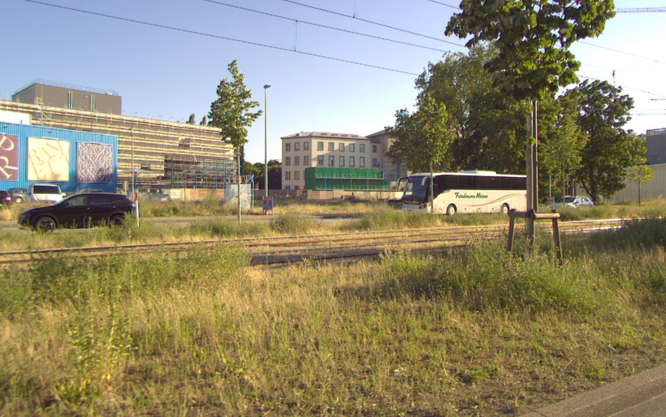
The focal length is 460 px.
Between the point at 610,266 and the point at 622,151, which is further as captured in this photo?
the point at 622,151

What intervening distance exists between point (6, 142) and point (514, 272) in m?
51.9

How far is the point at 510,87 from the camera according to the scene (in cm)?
692

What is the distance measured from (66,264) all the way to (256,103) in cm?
1266

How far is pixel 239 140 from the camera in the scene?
57.0ft

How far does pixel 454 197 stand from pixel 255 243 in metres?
26.2

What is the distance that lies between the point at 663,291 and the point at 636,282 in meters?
0.32

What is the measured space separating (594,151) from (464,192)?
35.1 meters

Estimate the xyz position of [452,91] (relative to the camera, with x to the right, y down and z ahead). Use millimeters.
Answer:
(18166, -17273, 71132)

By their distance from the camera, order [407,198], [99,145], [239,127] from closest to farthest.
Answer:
[239,127]
[407,198]
[99,145]

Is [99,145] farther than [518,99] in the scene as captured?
Yes

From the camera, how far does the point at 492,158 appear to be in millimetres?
49981

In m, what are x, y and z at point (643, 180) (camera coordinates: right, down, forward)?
(49.19, -4.35, 76.70)

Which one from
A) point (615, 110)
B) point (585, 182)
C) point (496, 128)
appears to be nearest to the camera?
point (496, 128)

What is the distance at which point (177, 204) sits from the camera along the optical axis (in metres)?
29.5

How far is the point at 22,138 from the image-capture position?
45234 mm

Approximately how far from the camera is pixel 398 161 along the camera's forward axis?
233 feet

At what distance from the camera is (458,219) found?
67.4 feet

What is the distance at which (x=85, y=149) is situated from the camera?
50991 millimetres

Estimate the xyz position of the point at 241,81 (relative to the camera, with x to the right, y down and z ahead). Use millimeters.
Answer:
(-3462, -4599, 16994)

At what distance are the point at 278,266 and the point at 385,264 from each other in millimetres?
1930

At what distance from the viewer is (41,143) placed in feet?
154

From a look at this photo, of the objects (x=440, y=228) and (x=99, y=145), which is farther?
(x=99, y=145)
